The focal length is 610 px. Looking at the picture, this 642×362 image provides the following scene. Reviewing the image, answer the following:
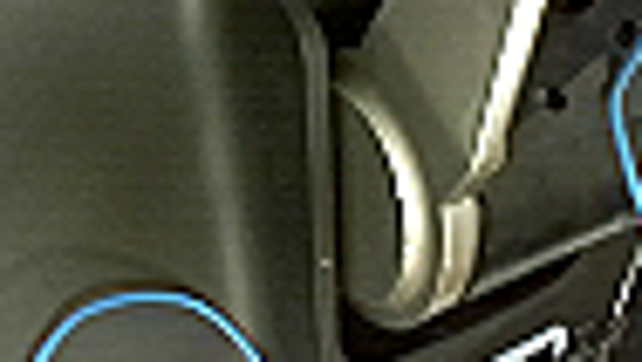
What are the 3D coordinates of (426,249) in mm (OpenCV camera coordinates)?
(41, 27, 235)

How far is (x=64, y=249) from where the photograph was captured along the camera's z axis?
0.25 m

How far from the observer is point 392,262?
0.24 metres

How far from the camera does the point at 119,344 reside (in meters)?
0.27

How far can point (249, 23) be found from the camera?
0.25 meters

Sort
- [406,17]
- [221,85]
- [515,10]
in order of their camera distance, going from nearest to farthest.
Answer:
[515,10] < [406,17] < [221,85]

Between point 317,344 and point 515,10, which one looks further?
point 317,344

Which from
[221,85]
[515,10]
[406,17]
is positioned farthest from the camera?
[221,85]

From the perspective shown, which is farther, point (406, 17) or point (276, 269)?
point (276, 269)

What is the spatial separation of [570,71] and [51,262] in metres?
0.21

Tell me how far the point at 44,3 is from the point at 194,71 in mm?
59

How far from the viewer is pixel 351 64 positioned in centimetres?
25.2

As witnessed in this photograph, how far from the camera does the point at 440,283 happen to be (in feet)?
0.79

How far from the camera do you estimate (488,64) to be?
0.20 m

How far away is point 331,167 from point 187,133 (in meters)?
0.06

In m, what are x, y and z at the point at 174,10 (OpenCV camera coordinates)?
(-0.059, -0.069, 0.253)

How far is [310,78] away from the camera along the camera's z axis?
0.789 feet

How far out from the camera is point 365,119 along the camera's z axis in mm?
238

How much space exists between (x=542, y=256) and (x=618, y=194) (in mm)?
49

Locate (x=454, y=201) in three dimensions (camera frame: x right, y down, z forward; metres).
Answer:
(0.050, 0.008, 0.226)

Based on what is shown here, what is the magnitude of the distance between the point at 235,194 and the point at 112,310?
2.76 inches

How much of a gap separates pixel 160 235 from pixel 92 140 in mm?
49

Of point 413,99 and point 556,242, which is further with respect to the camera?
point 556,242
